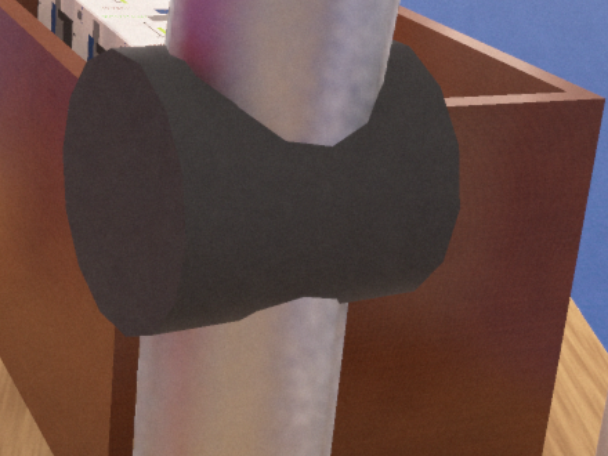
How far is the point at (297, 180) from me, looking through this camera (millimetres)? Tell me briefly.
Somewhere near 347 mm.

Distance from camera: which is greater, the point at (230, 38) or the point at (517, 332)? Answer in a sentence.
The more distant is the point at (517, 332).

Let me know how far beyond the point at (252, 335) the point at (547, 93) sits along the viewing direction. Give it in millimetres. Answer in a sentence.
It's 178 mm farther away.

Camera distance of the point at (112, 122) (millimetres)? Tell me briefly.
Somewhere near 361 mm.

